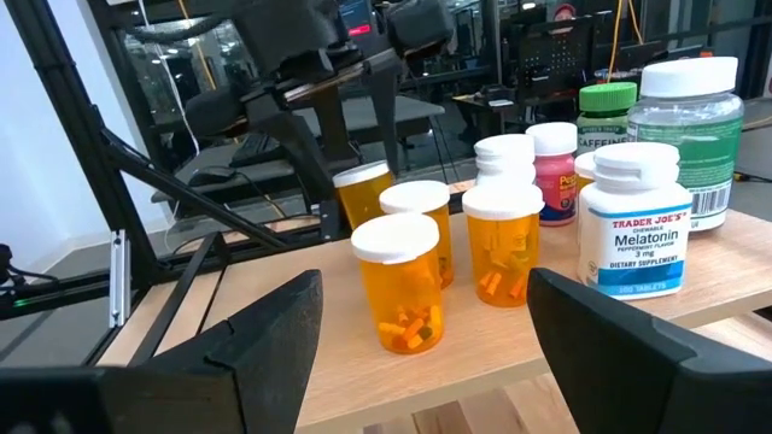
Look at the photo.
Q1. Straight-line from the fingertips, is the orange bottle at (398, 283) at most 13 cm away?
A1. Yep.

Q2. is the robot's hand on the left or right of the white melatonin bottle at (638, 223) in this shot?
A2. Left.

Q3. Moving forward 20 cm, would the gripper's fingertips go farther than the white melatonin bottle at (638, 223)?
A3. Yep.

